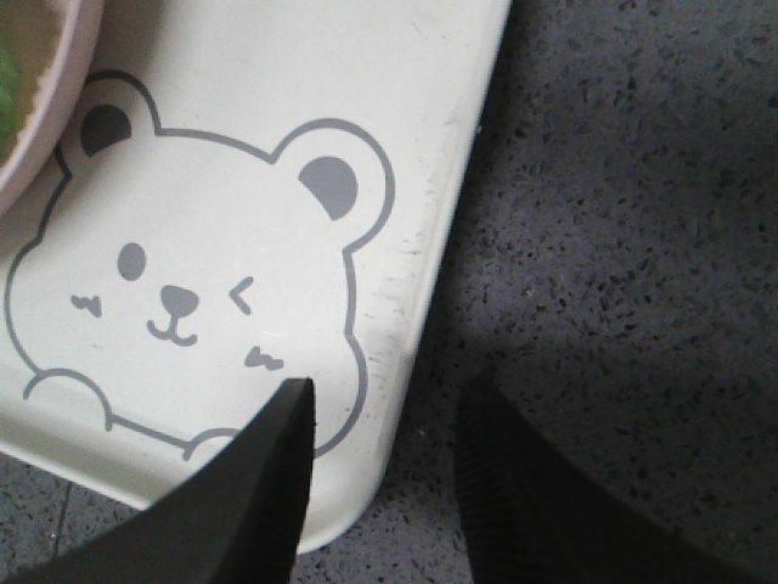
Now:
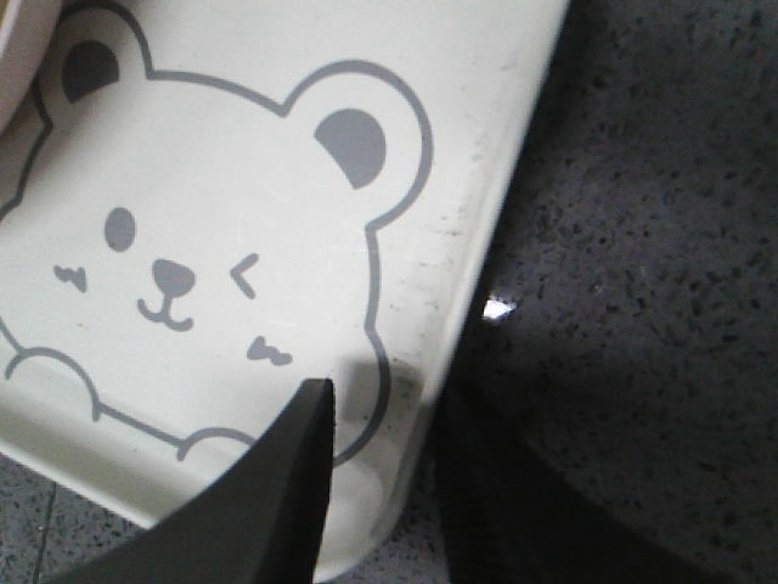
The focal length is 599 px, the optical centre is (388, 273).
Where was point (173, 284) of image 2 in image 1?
[179, 306]
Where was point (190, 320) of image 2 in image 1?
[194, 336]
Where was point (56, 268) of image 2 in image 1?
[73, 297]
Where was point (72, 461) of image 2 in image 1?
[88, 466]
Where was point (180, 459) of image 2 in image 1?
[186, 459]
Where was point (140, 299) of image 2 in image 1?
[149, 321]
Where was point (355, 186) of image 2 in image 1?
[333, 218]
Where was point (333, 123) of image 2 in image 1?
[313, 168]
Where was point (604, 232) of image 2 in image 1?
[531, 248]
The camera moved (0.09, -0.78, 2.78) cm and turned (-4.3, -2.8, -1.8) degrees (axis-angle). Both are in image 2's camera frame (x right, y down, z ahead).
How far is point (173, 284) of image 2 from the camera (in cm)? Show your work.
In image 1: (179, 306)
Lens distortion: small
Without the rotation = (179, 306) rotated by (4.3, 2.8, 1.8) degrees = (211, 255)
Shift in x = 211 − 173 = 38 px
Pixels from centre = 211 − 388 = -177 px
Depth = (focal length × move right − pixels from centre × move ahead) / shift = (599 × 0.09 − (-177) × 2.78) / 38 = (53.91 − (-492.06)) / 38 = 545.97 / 38 = 14.4 cm
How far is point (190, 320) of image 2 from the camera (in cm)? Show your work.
In image 1: (194, 336)
Lens distortion: small
Without the rotation = (194, 336) rotated by (4.3, 2.8, 1.8) degrees = (226, 285)
Shift in x = 226 − 190 = 36 px
Pixels from centre = 226 − 388 = -162 px
Depth = (focal length × move right − pixels from centre × move ahead) / shift = (599 × 0.09 − (-162) × 2.78) / 36 = (53.91 − (-450.36)) / 36 = 504.27 / 36 = 14.0 cm
